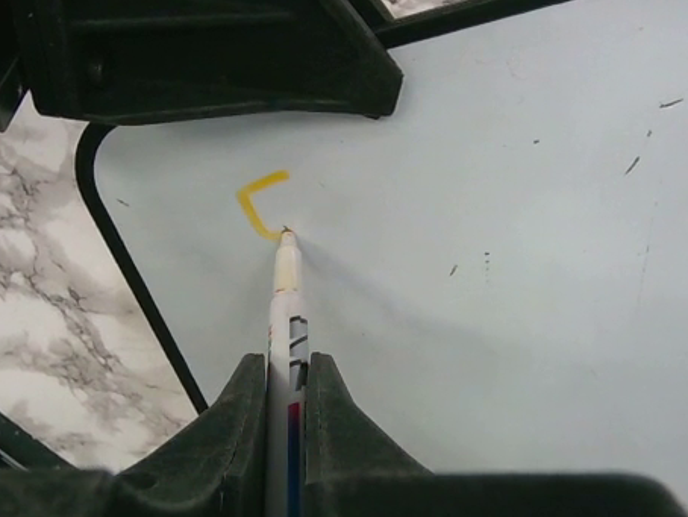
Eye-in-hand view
<question>What's the spatial distance between the board near (556,228) and point (429,396)? Measure in centimetres.</question>
<answer>7.8</answer>
<question>Need depth of point (558,147) from the camera. Measure in centimetres.</question>
<answer>16.4</answer>
<question>Is it the board near (556,228) or the white marker near (287,322) that's closer to the camera?</question>
<answer>white marker</answer>
<question>Say the depth of the short yellow-orange hooked stroke near (249,208). Measure in centimetres.</question>
<answer>17.9</answer>
<question>Need depth of point (412,172) from the camera. Measure in centimetres.</question>
<answer>17.1</answer>
